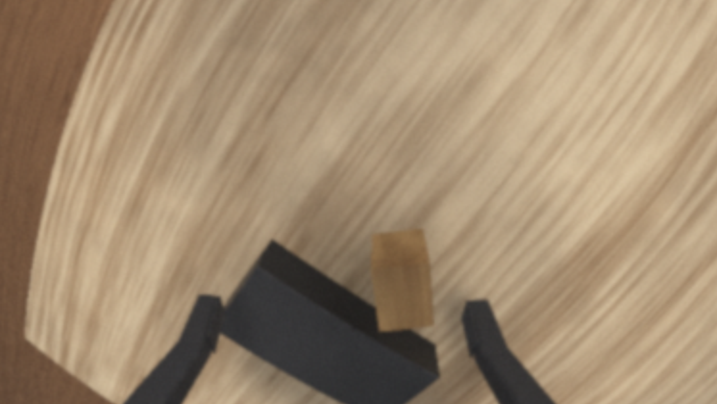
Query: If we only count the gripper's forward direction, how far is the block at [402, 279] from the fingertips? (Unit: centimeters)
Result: 0.9 cm
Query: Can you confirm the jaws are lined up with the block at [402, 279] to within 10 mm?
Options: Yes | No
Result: No
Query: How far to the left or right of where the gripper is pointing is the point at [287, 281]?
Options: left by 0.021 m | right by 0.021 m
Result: left by 0.021 m
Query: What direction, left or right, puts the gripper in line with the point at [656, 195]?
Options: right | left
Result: right
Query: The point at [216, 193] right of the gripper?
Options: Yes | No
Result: No
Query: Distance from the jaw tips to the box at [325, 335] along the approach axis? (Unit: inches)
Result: 0.3 in
